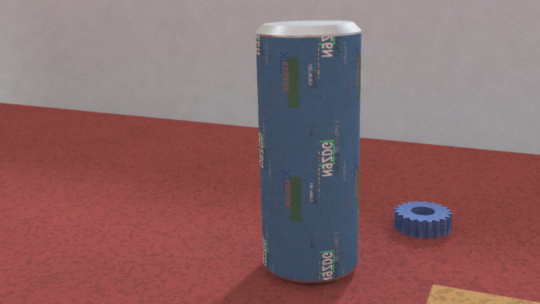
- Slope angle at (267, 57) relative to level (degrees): 90 deg
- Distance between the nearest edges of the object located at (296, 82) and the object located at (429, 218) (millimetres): 46 mm
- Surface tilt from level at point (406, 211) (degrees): 0 deg
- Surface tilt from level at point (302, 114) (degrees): 90 deg
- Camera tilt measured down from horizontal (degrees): 16 deg
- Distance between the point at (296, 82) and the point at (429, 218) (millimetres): 142 mm
